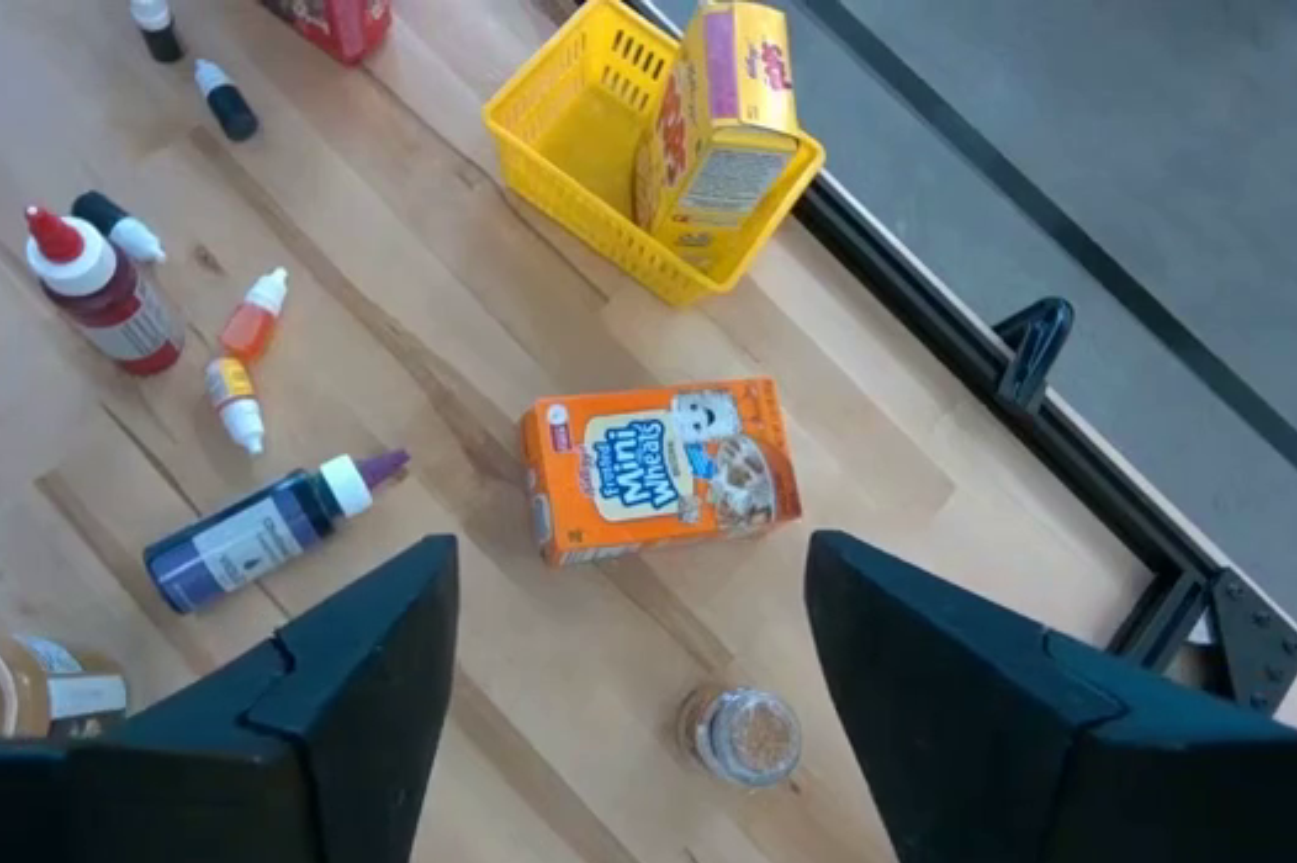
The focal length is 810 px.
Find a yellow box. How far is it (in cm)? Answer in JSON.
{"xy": [718, 146], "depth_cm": 34.1}
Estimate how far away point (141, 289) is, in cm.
34.2
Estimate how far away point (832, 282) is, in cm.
47.2
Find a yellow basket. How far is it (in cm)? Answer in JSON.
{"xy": [570, 114], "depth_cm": 46.6}
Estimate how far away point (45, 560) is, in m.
0.358
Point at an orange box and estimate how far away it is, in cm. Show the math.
Location: (659, 464)
Opposite edges: (528, 485), (784, 445)
Apparent size = √((784 − 528)² + (485 − 445)²) = 259 px
Real size ≈ 12.4 cm
Distance from the camera = focal length × real size / apparent size = 810 × 12.4 / 259 = 38.8 cm
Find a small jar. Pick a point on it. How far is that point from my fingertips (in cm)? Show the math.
Where the fingertips would meet: pixel (653, 572), depth ≈ 10.9 cm
Small jar: pixel (736, 718), depth ≈ 33.6 cm
Ahead = object depth − fingertip depth = 33.6 − 10.9 = 22.7 cm
Right of the fingertips ≈ 5.7 cm
Down from the fingertips ≈ 10.0 cm
Total distance = √(ahead² + right² + down²) = √(22.7² + 5.7² + 10.0²) = 25.5 cm
